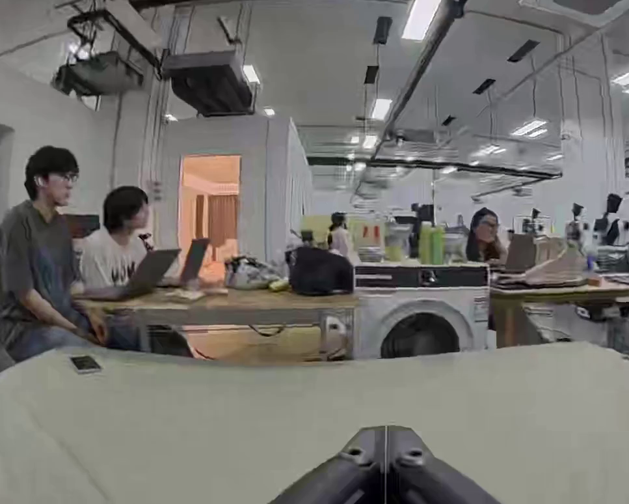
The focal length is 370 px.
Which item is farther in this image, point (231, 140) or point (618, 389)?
point (231, 140)

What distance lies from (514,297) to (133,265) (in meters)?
1.879

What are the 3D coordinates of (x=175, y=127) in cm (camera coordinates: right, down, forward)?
(-257.6, -223.3, 628.1)

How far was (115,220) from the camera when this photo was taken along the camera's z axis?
1.800 metres

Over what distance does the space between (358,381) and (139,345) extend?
1.026 metres

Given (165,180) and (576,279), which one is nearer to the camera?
(576,279)

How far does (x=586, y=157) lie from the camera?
5.294 m

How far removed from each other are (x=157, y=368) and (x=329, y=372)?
1.710ft

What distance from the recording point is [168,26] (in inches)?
206.96

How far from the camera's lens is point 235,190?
259.07 inches

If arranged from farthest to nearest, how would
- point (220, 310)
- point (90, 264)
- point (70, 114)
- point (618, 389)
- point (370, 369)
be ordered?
point (70, 114) → point (90, 264) → point (220, 310) → point (370, 369) → point (618, 389)

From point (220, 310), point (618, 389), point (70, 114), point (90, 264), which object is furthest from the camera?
point (70, 114)

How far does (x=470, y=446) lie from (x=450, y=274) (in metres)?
0.955

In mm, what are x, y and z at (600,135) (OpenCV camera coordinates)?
(5130, -2240, 5178)

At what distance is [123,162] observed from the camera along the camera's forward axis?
5774 mm

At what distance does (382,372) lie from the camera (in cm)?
104.4

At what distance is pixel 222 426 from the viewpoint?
0.704 m

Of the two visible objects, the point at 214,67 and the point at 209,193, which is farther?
the point at 209,193

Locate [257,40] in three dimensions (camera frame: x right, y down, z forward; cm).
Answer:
(-124.4, -407.0, 647.9)

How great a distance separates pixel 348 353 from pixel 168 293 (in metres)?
0.766

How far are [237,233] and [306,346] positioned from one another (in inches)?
203.27

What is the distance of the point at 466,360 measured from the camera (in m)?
1.097

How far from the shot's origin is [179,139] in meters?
6.318
